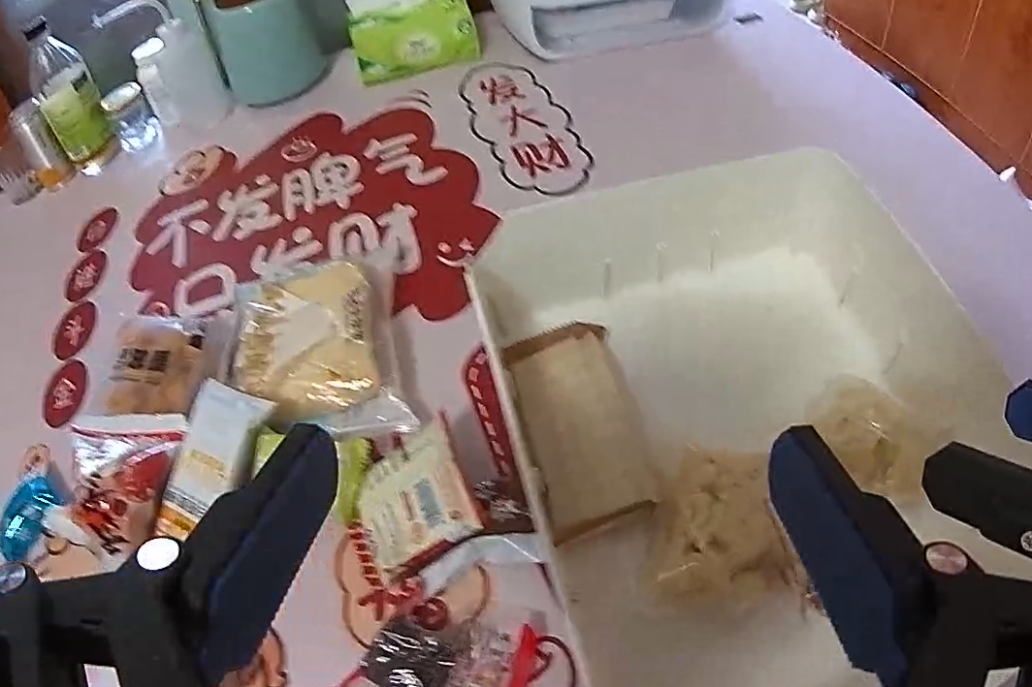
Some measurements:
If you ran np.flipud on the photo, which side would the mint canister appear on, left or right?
left
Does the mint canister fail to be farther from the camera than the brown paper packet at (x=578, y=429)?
no
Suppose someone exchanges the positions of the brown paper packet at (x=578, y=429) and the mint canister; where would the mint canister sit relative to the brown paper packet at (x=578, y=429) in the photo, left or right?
right
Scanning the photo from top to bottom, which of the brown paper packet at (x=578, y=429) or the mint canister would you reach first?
the mint canister
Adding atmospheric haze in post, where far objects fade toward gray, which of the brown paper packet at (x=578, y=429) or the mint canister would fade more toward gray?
the mint canister
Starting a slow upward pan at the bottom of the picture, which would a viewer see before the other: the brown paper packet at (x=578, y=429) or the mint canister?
the brown paper packet
